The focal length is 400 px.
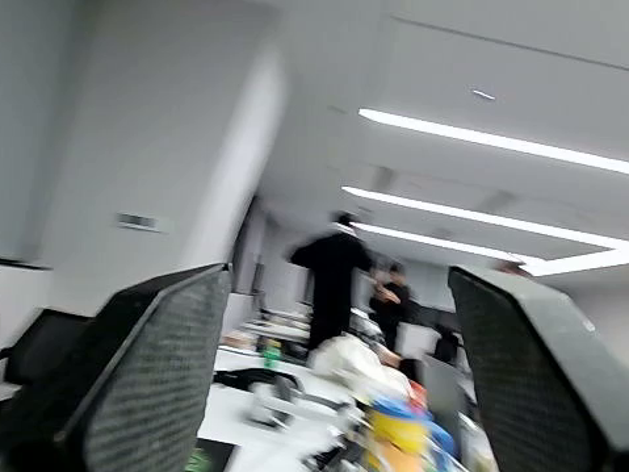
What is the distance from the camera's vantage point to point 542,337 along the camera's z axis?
0.059m

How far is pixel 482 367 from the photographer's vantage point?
0.078 meters

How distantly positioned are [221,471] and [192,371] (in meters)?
0.771

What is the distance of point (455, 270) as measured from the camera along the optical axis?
9.2cm

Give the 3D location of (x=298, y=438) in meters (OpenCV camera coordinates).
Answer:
(-0.038, 0.494, 0.958)

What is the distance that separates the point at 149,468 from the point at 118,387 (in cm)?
1.8

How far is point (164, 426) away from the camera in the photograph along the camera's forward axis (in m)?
0.070

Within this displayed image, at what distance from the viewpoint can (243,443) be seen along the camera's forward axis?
874 millimetres

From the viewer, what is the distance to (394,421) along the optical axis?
1.799 ft

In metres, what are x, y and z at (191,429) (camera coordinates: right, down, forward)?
(-0.025, 0.039, 0.080)

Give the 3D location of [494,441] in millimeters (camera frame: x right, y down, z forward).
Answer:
(34, 39, 73)

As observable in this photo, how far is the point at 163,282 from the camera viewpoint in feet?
0.257

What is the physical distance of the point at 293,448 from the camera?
0.886m

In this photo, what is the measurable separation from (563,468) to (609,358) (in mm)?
17

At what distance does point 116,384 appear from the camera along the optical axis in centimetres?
5.7
